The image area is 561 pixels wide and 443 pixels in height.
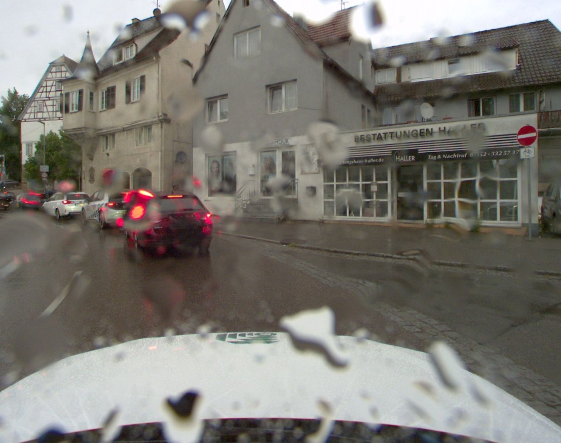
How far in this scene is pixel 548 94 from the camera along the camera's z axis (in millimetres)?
21080

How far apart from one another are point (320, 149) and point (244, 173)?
13.4 feet

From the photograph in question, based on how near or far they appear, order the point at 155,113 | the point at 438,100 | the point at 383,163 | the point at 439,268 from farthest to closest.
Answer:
the point at 438,100 > the point at 155,113 > the point at 383,163 > the point at 439,268

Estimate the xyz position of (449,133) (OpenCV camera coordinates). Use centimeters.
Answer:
(580, -305, 1355)

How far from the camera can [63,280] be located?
6340mm

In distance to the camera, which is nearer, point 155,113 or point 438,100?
point 155,113

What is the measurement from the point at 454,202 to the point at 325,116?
591cm

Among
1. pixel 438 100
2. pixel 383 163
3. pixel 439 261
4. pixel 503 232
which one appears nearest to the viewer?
pixel 439 261

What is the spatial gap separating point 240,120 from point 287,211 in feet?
17.1

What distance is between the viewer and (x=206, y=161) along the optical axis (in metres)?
19.4

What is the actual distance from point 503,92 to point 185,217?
20947 millimetres

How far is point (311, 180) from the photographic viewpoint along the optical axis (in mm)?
16223

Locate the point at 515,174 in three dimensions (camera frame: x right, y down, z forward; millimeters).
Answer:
(7453, -1535, 12832)

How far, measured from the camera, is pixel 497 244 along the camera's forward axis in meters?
10.3

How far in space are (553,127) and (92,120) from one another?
89.2 feet

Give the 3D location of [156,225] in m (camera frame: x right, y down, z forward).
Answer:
(-2.74, 0.08, 7.95)

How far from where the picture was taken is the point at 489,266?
25.5 ft

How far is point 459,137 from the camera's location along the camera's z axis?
44.1ft

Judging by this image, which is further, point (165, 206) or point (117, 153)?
point (117, 153)

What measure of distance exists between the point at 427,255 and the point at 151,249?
599 centimetres

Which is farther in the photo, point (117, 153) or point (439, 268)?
point (117, 153)

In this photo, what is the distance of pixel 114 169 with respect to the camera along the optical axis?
79.0 feet

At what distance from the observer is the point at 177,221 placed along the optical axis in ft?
26.5
